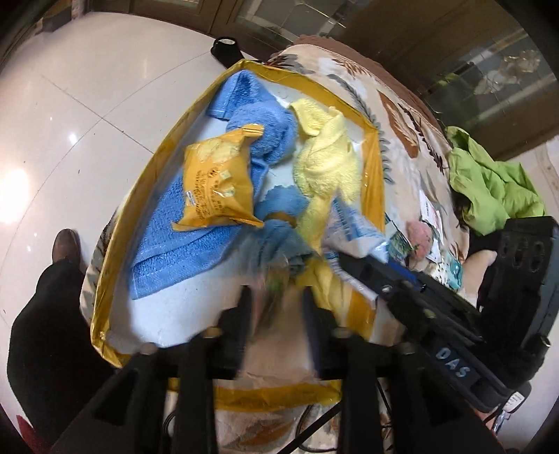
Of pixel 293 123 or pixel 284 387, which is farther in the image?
pixel 293 123

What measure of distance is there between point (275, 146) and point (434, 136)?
54.0 centimetres

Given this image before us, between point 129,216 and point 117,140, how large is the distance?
0.641m

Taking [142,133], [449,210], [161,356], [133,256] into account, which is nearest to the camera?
[161,356]

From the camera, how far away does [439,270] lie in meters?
0.277

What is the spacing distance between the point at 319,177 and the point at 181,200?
0.356 feet

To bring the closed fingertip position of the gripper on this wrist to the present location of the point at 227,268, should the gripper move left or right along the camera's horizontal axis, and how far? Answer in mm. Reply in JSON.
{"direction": "left", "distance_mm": 38}

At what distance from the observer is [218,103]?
171 mm

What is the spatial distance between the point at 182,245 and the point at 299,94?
20.6 cm

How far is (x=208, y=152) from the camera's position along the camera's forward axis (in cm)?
13.0

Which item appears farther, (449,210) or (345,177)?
(449,210)

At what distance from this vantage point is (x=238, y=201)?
0.413ft

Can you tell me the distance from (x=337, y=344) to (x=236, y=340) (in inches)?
1.58

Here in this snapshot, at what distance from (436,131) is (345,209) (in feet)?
1.820

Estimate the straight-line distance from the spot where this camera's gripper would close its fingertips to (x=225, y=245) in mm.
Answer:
54

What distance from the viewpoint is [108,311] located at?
0.326ft

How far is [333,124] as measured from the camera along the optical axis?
161 mm

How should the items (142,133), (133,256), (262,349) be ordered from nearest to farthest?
1. (133,256)
2. (262,349)
3. (142,133)

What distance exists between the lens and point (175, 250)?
0.142 meters

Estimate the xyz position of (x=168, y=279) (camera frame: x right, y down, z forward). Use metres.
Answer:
(-0.079, 0.031, 0.139)

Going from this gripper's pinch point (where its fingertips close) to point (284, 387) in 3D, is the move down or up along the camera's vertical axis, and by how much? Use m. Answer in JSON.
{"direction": "down", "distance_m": 0.081}

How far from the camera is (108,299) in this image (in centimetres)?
10.2

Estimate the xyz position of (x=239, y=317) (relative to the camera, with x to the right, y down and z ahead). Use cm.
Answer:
(-1.7, 3.6, 9.1)

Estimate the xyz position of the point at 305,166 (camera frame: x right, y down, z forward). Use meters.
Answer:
(0.023, -0.058, 0.172)

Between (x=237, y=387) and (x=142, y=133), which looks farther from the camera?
(x=142, y=133)

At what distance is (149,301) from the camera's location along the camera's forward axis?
0.427ft

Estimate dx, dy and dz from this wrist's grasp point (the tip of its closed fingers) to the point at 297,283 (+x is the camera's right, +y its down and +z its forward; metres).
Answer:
(0.017, 0.005, 0.047)
